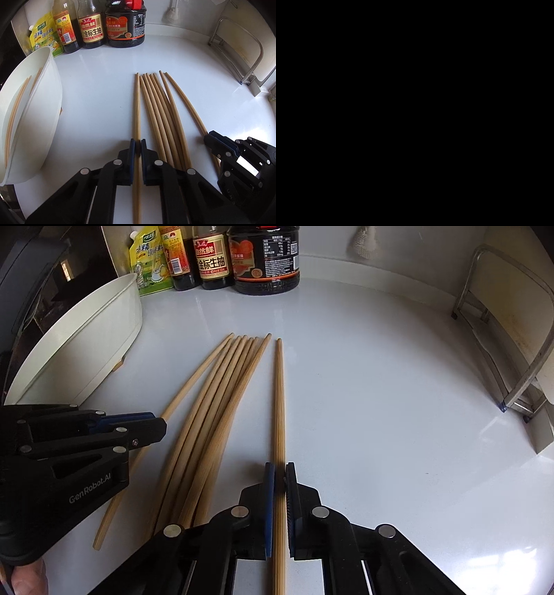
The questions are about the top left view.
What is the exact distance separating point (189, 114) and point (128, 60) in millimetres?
160

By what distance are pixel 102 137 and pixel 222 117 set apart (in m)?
0.205

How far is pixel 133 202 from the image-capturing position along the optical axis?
96mm

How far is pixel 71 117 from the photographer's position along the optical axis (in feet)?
0.461

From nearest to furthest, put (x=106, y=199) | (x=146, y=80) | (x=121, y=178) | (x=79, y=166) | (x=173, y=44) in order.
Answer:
(x=106, y=199)
(x=121, y=178)
(x=79, y=166)
(x=146, y=80)
(x=173, y=44)

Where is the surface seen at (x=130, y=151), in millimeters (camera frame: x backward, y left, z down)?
(-94, 6, 33)

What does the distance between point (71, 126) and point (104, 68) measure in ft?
0.411

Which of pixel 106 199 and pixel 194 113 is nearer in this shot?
pixel 106 199

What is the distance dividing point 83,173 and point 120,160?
32mm

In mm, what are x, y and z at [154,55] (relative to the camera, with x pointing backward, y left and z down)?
(-212, -38, -138)

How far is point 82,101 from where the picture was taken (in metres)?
0.153

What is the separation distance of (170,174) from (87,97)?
0.157 m

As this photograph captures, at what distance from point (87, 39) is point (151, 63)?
0.180 meters

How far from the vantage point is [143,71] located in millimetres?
184

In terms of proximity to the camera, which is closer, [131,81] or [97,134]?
[97,134]

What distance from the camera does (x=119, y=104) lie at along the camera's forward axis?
153mm

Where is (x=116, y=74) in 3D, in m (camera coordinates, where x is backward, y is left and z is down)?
(-0.179, 0.038, -0.073)

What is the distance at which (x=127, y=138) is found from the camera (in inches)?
5.19

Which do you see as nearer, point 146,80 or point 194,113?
point 194,113

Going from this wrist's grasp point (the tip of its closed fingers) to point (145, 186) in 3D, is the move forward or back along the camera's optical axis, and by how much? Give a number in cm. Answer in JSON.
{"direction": "back", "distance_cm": 2.5}

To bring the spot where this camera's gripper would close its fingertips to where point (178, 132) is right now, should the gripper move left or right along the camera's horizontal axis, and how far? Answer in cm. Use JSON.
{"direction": "right", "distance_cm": 5.4}

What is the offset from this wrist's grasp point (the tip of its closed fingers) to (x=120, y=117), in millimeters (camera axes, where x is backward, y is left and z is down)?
(-13, 23, -32)

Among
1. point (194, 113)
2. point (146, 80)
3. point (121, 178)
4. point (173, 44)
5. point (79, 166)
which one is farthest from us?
point (173, 44)

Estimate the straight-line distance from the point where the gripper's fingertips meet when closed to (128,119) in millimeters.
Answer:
33

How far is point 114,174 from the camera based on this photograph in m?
0.063

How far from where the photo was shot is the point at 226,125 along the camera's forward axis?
142mm

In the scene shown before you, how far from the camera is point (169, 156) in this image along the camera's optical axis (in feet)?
0.384
